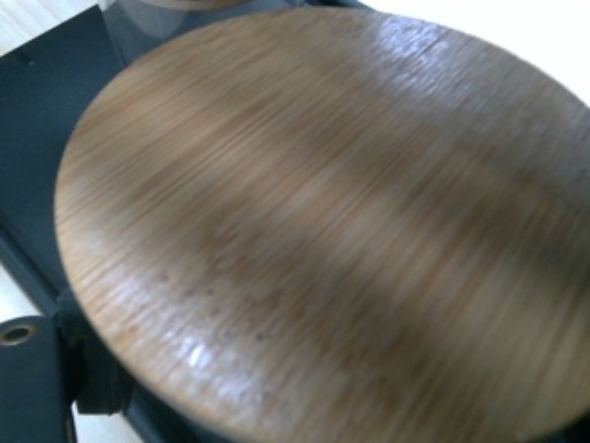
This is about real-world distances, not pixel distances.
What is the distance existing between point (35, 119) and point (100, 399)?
145 millimetres

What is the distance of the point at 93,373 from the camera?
75 millimetres

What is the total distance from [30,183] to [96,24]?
0.319ft

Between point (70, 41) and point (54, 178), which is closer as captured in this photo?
point (54, 178)

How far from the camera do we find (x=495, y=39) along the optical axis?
0.771 feet

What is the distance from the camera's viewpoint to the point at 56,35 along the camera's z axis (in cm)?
19.2

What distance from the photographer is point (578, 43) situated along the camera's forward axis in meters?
0.237

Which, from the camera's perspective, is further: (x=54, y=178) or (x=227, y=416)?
(x=54, y=178)

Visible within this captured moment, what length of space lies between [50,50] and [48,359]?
18.3cm

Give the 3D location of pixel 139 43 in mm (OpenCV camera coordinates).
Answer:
(-44, -51, 110)

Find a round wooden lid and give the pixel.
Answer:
[358,229]

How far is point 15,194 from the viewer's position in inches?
5.90

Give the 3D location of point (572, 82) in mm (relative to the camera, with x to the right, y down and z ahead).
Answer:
(144, -73, 221)

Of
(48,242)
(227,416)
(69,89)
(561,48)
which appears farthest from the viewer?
(561,48)

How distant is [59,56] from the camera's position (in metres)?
0.186

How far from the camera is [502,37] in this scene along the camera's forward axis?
0.236 meters

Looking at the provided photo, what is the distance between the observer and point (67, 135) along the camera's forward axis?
6.50 inches
